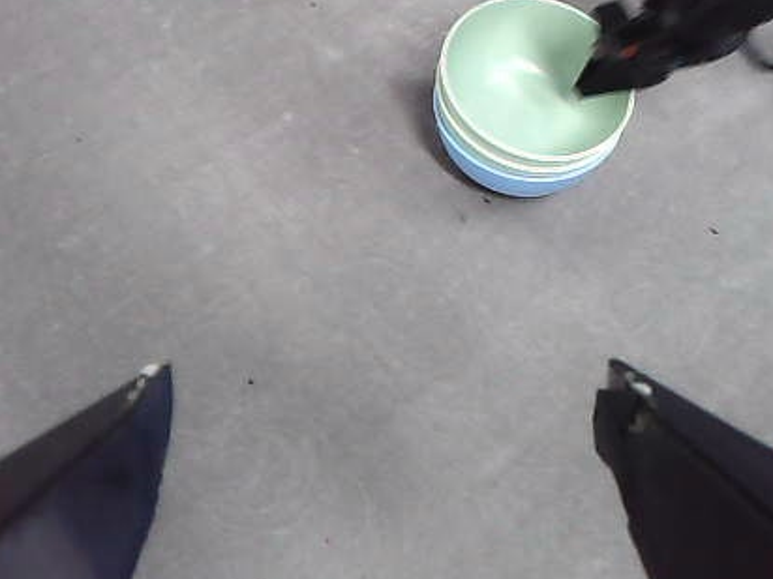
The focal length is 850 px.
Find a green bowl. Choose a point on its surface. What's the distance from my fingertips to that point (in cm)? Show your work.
Where the fingertips would meet: pixel (386, 392), depth: about 13.3 cm
Green bowl: pixel (516, 51), depth: about 67.9 cm
Ahead = object depth - fingertip depth = 67.9 - 13.3 = 54.6 cm
Right of the fingertips: about 10.4 cm
Down from the fingertips: about -16.2 cm
Total distance = sqrt(ahead^2 + right^2 + down^2) = sqrt(54.6^2 + 10.4^2 + (-16.2)^2) = 57.9 cm
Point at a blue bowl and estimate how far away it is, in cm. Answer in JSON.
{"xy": [492, 177], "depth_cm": 61.8}
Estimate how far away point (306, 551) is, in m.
0.501
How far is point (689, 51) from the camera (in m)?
0.550
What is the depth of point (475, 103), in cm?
66.1
